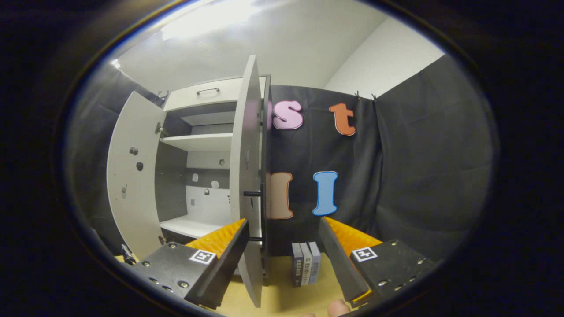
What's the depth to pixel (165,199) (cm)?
Depth: 52.1 centimeters.
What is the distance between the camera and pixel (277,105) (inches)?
Its depth is about 34.4 inches.
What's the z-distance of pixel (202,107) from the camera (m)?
Depth: 0.520 meters.
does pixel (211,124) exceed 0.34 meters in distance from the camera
yes
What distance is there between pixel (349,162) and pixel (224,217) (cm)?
They're about 83.6 centimeters apart.
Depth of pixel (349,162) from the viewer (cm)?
Roughly 81.7 centimeters.
